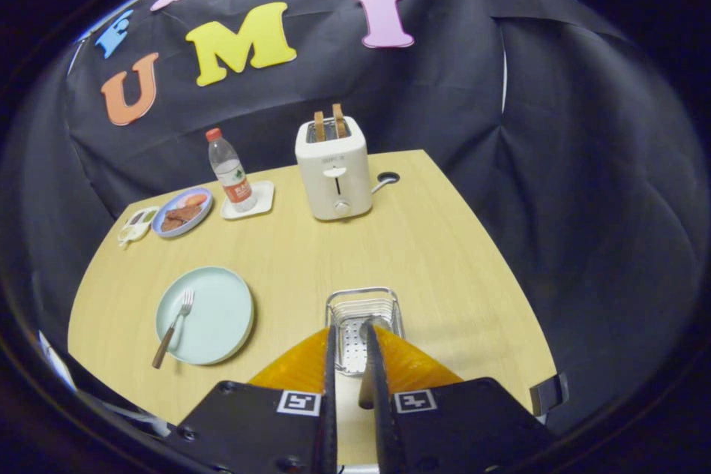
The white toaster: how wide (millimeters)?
Approximately 117 mm.
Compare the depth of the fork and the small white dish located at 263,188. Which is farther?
The small white dish is more distant.
